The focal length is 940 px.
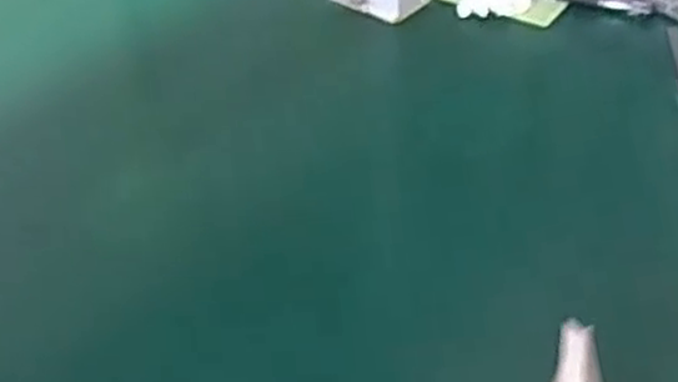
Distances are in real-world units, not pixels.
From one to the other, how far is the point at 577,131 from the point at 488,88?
2.58 inches

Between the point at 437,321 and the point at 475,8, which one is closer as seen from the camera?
the point at 475,8

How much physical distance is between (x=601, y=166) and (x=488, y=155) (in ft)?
0.25

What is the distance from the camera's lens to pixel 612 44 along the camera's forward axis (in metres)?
0.61

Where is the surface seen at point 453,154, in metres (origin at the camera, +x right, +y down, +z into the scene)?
(0.081, -0.026, 0.670)

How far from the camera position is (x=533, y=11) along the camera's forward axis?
0.62 m

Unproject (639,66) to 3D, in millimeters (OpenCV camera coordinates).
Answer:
(194, -80, 610)

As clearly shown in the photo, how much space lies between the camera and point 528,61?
24.71 inches

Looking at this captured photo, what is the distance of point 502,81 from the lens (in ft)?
2.09

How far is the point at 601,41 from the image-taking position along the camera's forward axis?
2.014 feet

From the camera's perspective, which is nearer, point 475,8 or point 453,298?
point 475,8

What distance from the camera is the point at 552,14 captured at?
62.4cm

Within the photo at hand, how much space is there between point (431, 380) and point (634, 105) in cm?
25.0

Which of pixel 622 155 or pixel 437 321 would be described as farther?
pixel 437 321

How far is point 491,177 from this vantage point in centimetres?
67.1

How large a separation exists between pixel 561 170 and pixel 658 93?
82mm

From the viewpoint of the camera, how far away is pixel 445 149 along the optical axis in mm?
670

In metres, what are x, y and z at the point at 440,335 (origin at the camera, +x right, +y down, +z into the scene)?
(0.075, 0.107, 0.706)

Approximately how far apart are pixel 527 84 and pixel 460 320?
185 millimetres

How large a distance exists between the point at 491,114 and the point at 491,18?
0.221 feet

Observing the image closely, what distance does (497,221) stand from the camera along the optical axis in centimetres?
68.2
